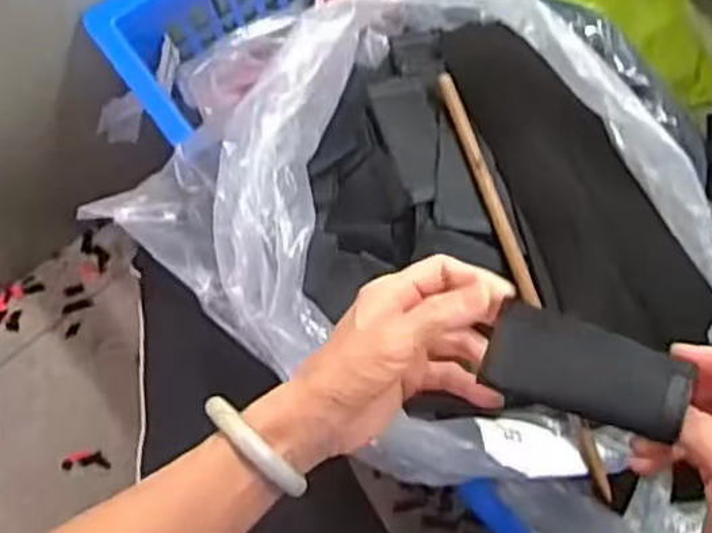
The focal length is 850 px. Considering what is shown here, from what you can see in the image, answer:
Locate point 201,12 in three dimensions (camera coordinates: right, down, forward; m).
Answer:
(-0.166, -0.273, 0.919)

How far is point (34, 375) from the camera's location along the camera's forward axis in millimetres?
1178

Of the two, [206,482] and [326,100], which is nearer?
[206,482]

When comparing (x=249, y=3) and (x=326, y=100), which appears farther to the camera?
(x=249, y=3)

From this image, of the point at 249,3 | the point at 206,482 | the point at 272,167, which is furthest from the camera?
the point at 249,3

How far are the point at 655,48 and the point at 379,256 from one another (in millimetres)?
495

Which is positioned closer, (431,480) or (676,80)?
(431,480)

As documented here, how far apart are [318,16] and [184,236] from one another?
214mm

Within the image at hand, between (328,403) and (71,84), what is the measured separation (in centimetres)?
90.9

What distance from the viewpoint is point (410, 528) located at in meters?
1.102

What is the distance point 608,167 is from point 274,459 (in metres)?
0.374

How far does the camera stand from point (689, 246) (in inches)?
25.29

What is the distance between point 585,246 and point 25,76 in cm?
85.2

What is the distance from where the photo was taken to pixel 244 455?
440mm

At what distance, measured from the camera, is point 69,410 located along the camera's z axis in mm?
1169

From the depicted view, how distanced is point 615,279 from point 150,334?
37.1 cm

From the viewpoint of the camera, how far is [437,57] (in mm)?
708

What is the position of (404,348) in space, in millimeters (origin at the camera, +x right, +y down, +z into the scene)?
(25, 41, 431)

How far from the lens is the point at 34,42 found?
3.831ft

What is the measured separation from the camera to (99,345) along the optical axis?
1188 mm

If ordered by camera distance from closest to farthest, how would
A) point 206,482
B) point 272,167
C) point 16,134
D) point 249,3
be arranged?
point 206,482 < point 272,167 < point 249,3 < point 16,134

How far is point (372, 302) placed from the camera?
46.1 cm

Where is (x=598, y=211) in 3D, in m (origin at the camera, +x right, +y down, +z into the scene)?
(0.191, -0.043, 0.650)
